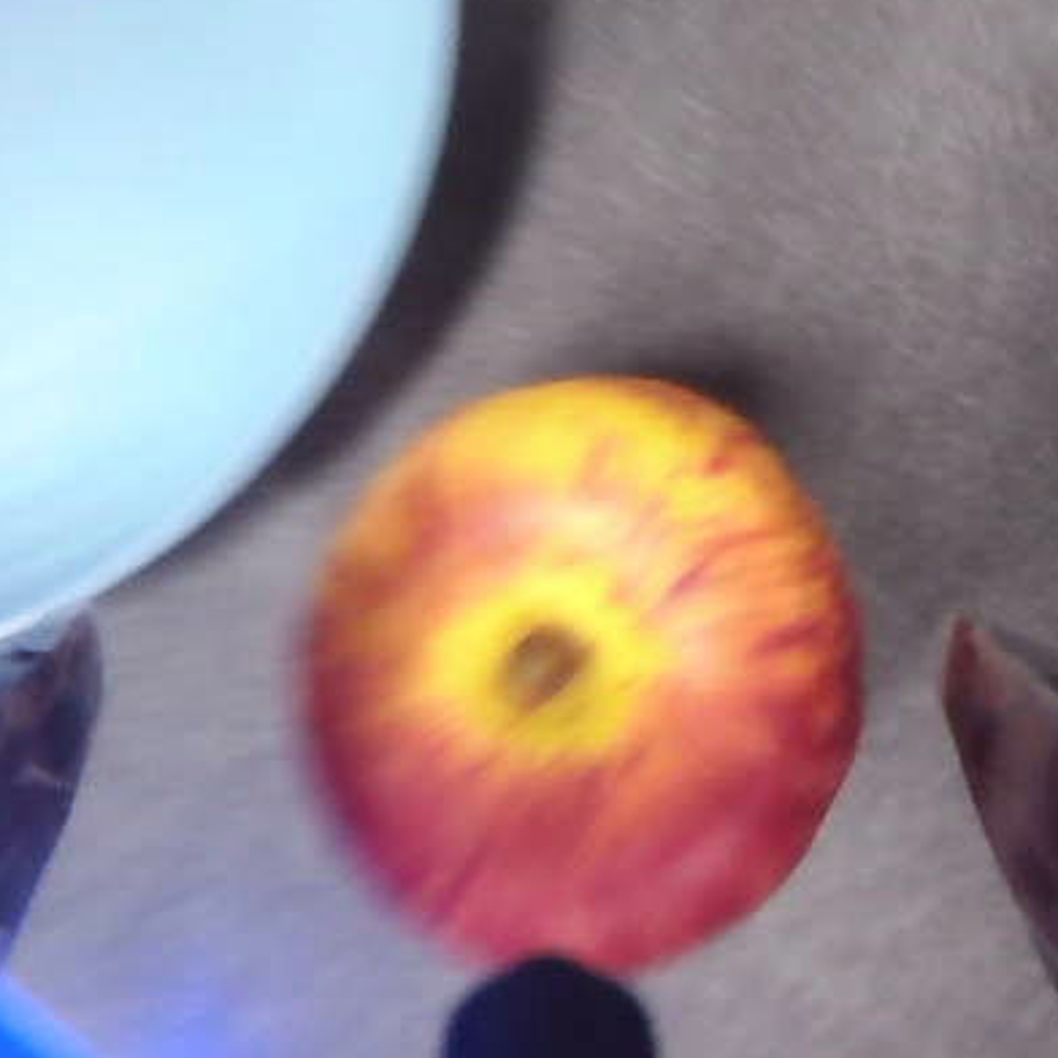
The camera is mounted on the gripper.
Which is farther out, the plate at (x=50, y=69) or the apple?
plate
The apple — how wide is it in reality (metres)? Digits only.
0.063
